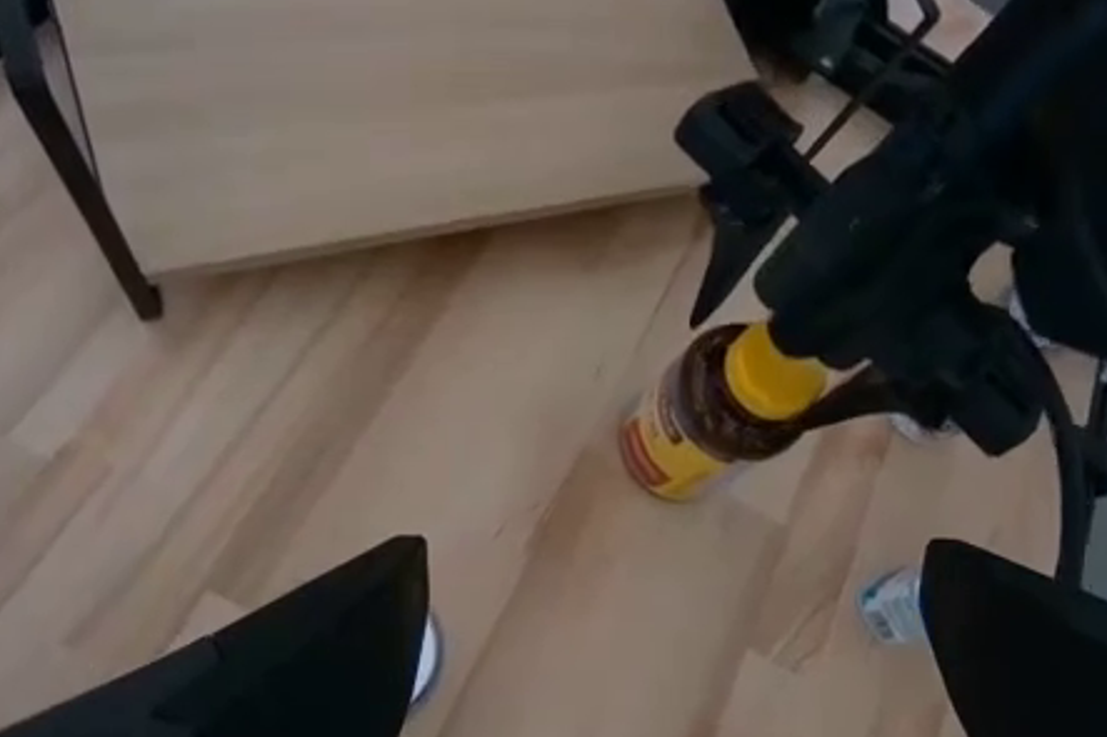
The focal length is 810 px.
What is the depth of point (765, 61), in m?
0.618
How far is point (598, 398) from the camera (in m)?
0.494
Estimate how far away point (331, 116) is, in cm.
44.1
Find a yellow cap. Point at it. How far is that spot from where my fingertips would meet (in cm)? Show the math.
Where the fingertips would meet: at (690, 584), depth ≈ 11.0 cm
Yellow cap: at (773, 383), depth ≈ 37.1 cm
Ahead = object depth - fingertip depth = 37.1 - 11.0 = 26.1 cm
Right of the fingertips ≈ 6.2 cm
Down from the fingertips ≈ -4.6 cm
Straight-line distance = √(ahead² + right² + down²) = √(26.1² + 6.2² + (-4.6)²) = 27.2 cm
